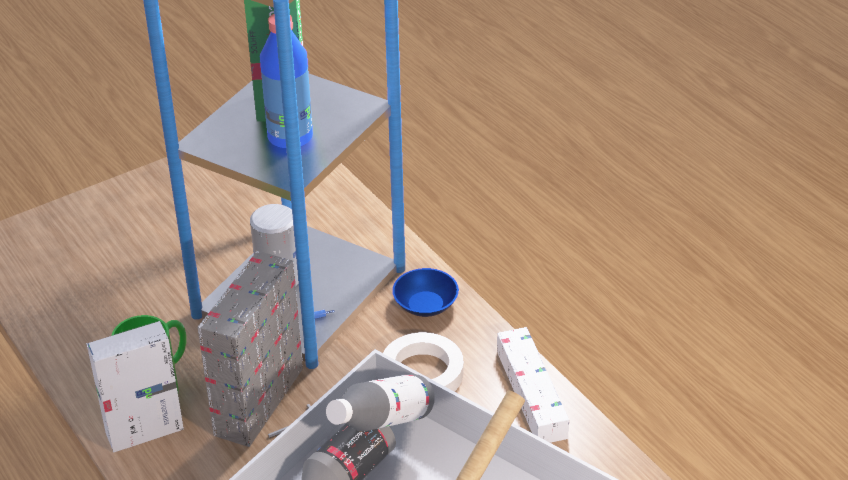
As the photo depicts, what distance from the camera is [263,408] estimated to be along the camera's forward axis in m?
2.089

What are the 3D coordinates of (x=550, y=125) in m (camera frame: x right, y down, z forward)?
(0.313, -0.283, 3.844)

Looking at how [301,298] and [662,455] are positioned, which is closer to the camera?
[301,298]

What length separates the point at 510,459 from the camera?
6.696 ft

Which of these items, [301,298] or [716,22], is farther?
[716,22]

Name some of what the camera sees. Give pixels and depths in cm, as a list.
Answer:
- box (532, 385): 210.5 cm

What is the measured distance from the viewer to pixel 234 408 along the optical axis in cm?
203.7

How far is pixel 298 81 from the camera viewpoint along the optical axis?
6.603 ft

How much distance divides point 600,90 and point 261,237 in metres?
1.904

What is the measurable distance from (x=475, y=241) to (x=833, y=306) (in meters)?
0.794

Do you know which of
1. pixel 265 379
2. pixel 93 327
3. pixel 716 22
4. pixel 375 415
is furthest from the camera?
pixel 716 22

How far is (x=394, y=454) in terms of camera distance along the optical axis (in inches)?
81.12

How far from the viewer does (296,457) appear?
204.3 centimetres

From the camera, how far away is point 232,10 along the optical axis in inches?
168.30

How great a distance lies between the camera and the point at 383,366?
211.1 cm

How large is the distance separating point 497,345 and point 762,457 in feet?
3.322

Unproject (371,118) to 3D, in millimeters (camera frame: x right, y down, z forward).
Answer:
(-72, -166, 2123)

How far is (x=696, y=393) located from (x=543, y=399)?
3.696 feet
